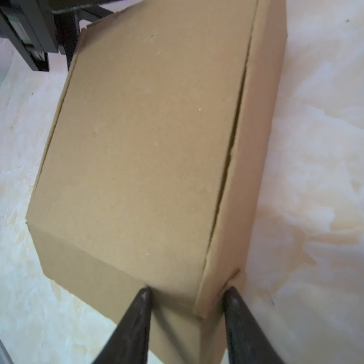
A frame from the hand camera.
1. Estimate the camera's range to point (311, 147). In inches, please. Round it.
Approx. 4 inches.
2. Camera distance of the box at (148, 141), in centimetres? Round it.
Approx. 11 centimetres.
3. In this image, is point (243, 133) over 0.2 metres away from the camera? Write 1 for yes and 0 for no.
0
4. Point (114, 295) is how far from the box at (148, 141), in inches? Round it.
Approx. 3 inches.
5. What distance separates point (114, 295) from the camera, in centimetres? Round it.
Approx. 11 centimetres.
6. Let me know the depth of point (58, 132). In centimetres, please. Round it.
Approx. 15 centimetres.
